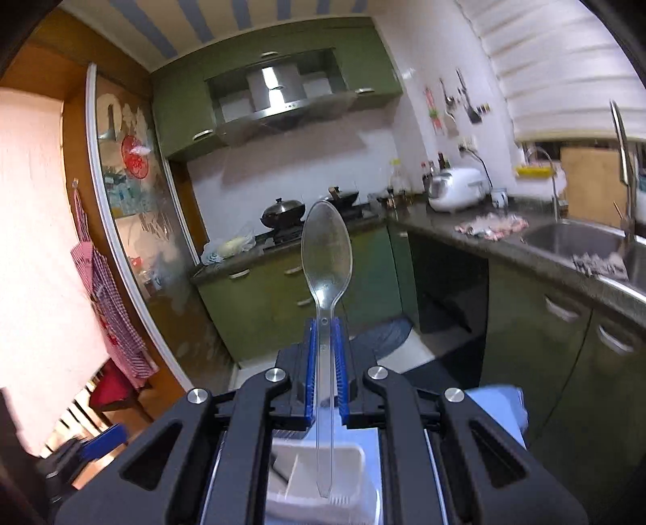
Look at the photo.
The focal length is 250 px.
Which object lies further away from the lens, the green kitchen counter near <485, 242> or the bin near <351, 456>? The green kitchen counter is the farther one.
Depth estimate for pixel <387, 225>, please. 150.2 cm or so.
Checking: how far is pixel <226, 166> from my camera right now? Looks like 178.0 cm.
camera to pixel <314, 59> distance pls Roughly 145.6 cm from the viewpoint.
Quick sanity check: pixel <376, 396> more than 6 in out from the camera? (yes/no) no
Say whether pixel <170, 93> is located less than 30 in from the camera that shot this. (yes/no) no
